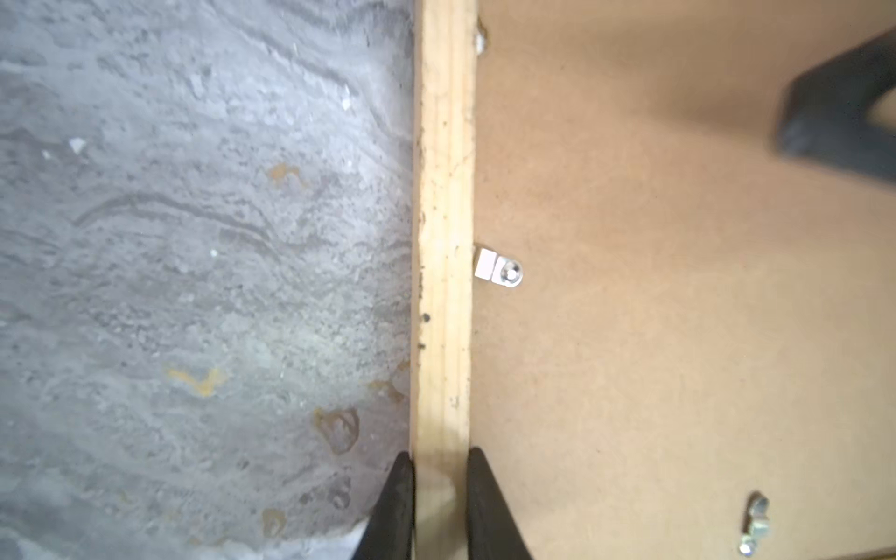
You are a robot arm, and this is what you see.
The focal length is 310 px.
Q1. Relative to my gripper, is the brown backing board located at x=686, y=351 on the left or the right? Answer in a sentence.
A1. That's right.

Q2. Along the gripper's pointing direction, how far is the fingertip plane from the brown backing board located at x=686, y=351? Roughly is fine. Tell me briefly.
A2. Roughly 3 centimetres.

